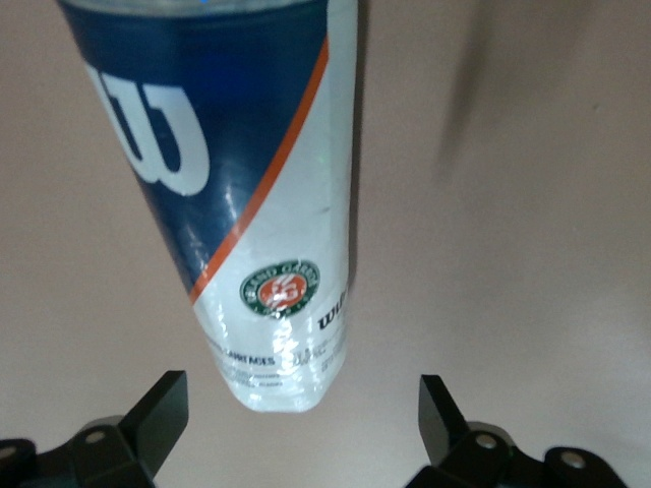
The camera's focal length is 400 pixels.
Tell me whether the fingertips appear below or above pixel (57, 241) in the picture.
below

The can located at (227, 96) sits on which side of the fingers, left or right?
left

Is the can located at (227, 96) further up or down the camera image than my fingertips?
up

